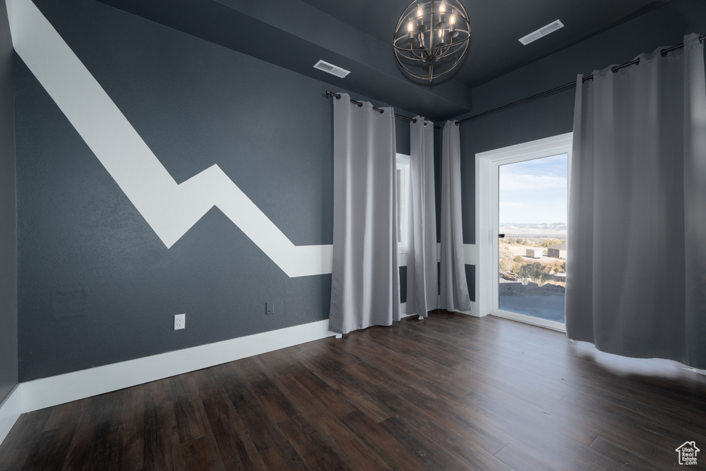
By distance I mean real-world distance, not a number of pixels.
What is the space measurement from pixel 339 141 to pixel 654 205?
2771 millimetres

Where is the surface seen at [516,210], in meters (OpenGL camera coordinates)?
(2.05, 0.31, -3.68)

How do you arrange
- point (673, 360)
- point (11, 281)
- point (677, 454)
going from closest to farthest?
point (677, 454)
point (11, 281)
point (673, 360)

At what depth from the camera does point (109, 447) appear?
1515mm

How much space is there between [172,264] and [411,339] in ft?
7.52

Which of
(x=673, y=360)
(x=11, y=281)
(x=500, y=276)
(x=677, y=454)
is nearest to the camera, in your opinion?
(x=677, y=454)

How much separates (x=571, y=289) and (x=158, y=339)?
142 inches

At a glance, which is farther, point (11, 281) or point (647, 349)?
point (647, 349)

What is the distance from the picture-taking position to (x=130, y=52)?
2.13 m

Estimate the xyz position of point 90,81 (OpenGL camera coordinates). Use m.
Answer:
(-1.79, 1.05, -2.00)

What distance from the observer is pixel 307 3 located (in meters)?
2.45

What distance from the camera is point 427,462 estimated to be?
1406 mm

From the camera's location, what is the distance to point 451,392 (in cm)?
201

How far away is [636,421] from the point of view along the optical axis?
5.57 ft

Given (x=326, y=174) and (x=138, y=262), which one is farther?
(x=326, y=174)

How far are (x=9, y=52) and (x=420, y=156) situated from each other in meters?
3.57

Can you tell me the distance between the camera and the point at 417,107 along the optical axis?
3.76 meters

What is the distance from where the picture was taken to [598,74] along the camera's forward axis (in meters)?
2.67

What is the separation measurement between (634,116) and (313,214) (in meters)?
2.94

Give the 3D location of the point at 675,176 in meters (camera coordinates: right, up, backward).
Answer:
(2.52, 0.46, -2.29)

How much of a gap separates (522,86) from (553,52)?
0.39 metres

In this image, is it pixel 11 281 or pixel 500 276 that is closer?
pixel 11 281

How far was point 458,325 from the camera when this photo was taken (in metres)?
3.45
